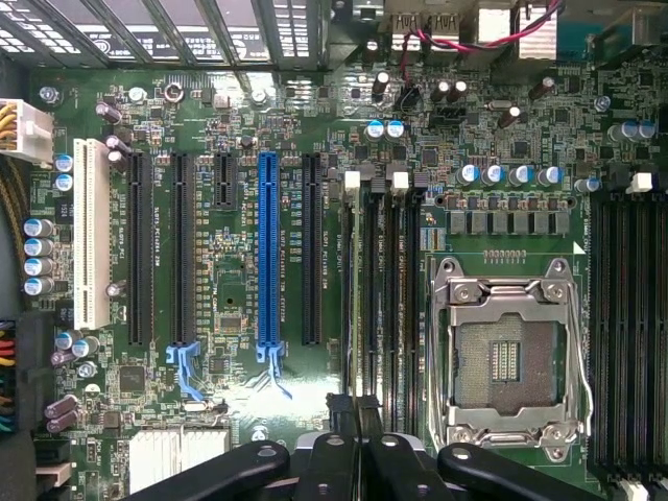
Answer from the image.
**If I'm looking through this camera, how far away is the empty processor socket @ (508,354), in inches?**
8.0

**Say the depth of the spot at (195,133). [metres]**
0.201

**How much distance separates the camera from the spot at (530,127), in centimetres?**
20.7

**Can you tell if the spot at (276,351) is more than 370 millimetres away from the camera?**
no

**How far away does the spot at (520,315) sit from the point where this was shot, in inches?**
8.0

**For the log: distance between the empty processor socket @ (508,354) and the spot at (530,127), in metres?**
0.115

